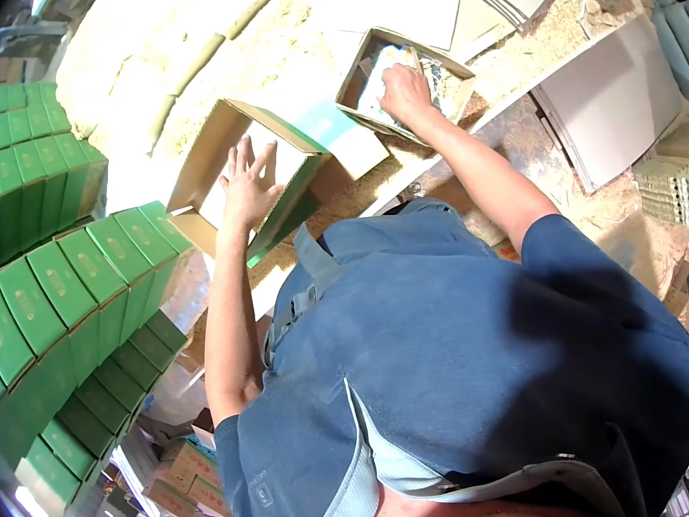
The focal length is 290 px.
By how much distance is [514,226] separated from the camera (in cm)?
32.7

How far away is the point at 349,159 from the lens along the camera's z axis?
0.575 meters

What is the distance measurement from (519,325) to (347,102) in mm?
520

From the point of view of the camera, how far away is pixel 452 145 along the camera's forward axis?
378 mm

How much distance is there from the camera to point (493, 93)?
0.509 meters

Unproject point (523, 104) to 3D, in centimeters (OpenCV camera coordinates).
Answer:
(81.2, -73.3, 102.2)

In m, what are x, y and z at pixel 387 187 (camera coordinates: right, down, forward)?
(0.102, -0.170, 0.679)

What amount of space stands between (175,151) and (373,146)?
1.631ft

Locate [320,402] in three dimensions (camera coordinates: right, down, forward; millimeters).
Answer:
(-19, 100, 183)

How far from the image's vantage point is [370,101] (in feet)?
1.674

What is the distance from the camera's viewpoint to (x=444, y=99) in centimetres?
49.5

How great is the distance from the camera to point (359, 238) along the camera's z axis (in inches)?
12.31

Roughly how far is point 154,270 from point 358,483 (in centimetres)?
60.2

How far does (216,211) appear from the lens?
0.514 metres

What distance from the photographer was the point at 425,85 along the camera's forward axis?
419 mm
